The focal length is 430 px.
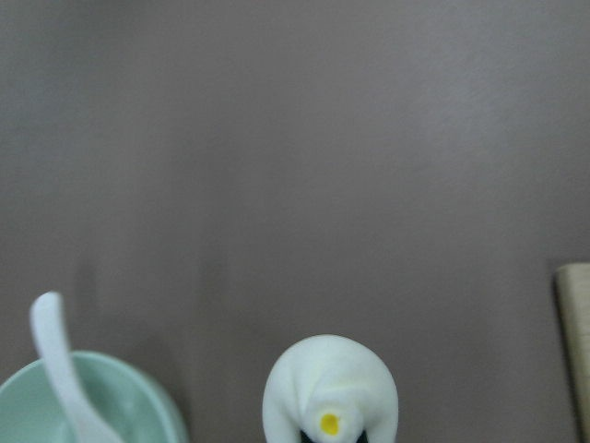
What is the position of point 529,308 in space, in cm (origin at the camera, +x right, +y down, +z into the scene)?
(14.3, 5.4, 25.8)

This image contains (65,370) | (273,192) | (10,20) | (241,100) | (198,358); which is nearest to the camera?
(65,370)

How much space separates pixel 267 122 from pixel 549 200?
0.204m

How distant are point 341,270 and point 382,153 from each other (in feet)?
0.294

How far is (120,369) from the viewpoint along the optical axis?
0.851 ft

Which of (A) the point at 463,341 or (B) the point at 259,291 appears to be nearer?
(A) the point at 463,341

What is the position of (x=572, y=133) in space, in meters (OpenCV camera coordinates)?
(0.187, -0.059, 0.287)

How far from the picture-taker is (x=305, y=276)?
28.9 centimetres

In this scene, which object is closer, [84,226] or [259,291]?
[259,291]

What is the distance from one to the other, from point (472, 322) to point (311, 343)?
14.5cm

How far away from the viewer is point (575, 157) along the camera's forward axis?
282 mm

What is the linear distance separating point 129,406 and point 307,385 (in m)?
0.183

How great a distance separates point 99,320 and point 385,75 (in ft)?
0.912

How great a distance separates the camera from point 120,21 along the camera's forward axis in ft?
1.253

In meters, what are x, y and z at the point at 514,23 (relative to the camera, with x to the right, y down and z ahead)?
(0.164, -0.147, 0.317)

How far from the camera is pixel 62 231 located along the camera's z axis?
13.01 inches

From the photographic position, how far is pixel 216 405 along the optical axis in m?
0.275

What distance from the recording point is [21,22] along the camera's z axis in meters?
0.400

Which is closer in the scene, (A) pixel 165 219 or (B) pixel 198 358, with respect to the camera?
(B) pixel 198 358

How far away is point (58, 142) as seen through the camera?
1.162 feet

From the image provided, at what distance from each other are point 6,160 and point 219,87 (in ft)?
0.628

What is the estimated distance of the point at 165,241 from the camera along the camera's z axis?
314 millimetres

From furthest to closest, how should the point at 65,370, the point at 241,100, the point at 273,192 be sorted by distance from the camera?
the point at 241,100 → the point at 273,192 → the point at 65,370
